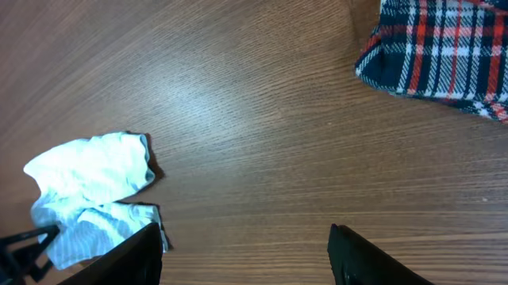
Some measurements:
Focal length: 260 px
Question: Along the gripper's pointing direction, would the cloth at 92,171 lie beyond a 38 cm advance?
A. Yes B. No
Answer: B.

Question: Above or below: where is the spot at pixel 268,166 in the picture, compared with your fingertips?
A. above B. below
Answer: A.

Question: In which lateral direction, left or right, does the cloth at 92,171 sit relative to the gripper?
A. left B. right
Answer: A.

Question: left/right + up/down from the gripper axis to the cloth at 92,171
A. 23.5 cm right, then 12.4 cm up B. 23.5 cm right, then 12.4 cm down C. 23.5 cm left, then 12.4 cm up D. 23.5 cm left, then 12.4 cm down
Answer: D.

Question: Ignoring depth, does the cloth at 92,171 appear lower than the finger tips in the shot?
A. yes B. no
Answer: B.

